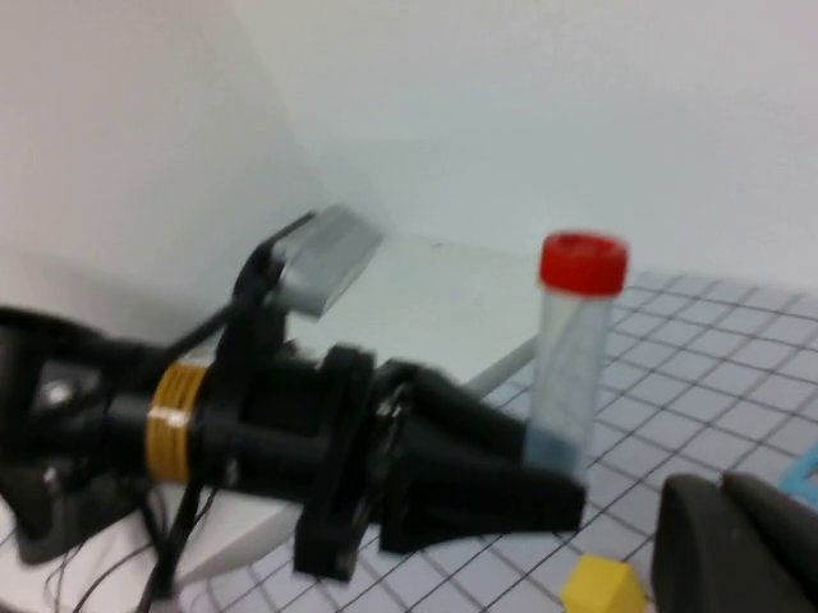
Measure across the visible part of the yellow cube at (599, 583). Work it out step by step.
Physical span ≈ 4.5 cm
Endpoints: (565, 583), (639, 583)
Span in the image = 639 - 565 = 74 px
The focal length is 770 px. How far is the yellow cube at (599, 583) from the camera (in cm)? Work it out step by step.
Depth = focal length · physical span / span in the image = 770 · 4.5 / 74 = 46.8 cm
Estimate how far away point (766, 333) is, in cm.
68.2
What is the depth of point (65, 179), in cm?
128.9
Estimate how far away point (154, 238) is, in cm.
138.4
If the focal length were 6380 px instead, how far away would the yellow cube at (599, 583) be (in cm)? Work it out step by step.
Depth = focal length · physical span / span in the image = 6380 · 4.5 / 74 = 388.0 cm
